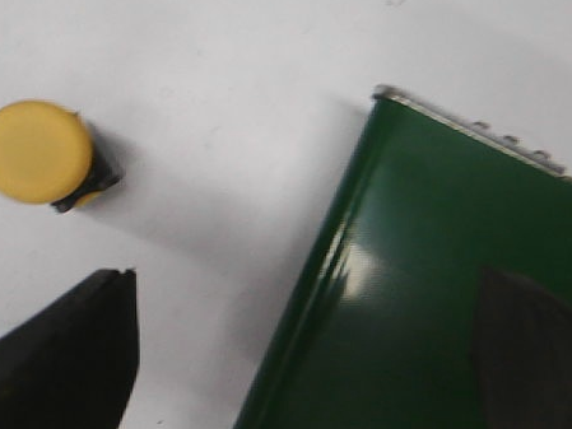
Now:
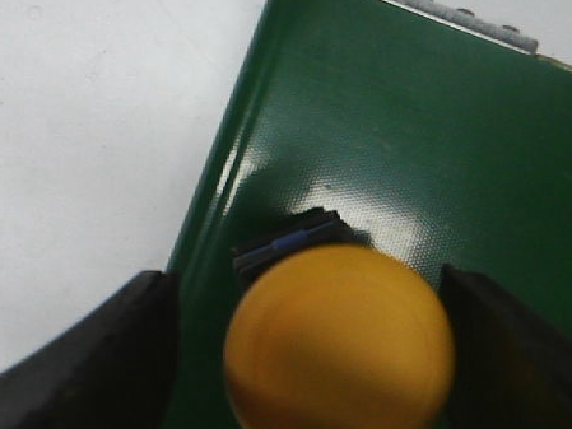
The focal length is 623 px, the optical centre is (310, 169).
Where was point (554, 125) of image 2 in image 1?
out of view
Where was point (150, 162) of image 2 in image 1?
[243, 219]
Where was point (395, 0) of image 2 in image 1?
[462, 129]
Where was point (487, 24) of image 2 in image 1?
[526, 150]
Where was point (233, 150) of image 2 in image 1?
[339, 232]
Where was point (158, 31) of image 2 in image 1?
[257, 116]
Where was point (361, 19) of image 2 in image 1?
[437, 142]
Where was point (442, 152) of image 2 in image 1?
[490, 244]
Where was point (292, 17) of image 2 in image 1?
[388, 136]
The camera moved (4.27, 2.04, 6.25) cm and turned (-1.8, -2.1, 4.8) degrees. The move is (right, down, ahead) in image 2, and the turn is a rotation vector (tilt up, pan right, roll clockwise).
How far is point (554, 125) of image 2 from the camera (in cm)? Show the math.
In image 1: out of view, so can't triangulate
Depth ≈ 18.1 cm
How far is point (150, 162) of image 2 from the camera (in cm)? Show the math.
In image 1: (243, 219)
Lens distortion: small
Corrected for the turn = (243, 219) rotated by (1.8, 2.1, -4.8) degrees = (270, 204)
Disparity in x = 270 - 150 = 120 px
Pixels from centre = 270 - 310 = -40 px
Depth = (focal length · move right - pixels from centre · move ahead) / disparity = (623 · 4.27 - (-40) · 6.25) / 120 = (2660.21 - (-250)) / 120 = 2910.21 / 120 = 24.3 cm
